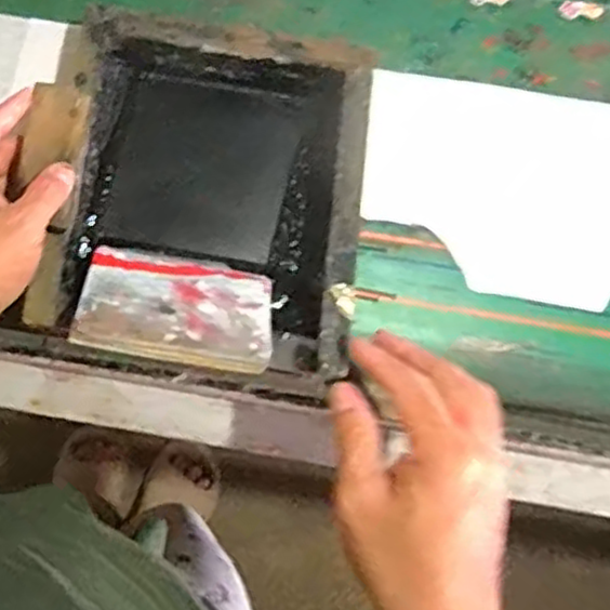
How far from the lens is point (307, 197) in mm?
585

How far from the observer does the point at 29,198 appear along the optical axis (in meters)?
0.454

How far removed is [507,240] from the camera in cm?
62.5

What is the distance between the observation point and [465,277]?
0.615 meters

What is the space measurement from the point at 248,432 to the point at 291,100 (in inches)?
9.95

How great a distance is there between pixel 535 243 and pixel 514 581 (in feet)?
3.593

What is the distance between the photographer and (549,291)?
2.047 ft

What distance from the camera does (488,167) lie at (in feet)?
2.062

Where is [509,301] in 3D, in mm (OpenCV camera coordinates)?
(148, -9, 619)

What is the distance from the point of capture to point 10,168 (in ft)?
1.648

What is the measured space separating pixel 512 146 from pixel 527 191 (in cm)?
3.8

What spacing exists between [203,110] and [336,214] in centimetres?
14.4

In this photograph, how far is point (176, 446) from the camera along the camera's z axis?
4.654 ft

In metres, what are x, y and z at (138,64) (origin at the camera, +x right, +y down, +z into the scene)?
(-0.129, -0.191, 0.561)

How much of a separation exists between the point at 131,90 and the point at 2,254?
204mm

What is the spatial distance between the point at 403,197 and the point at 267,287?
13.9 cm

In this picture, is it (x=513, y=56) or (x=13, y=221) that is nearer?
(x=13, y=221)

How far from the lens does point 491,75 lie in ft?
2.099

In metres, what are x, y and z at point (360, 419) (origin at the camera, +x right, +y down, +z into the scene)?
(0.027, 0.059, 0.448)
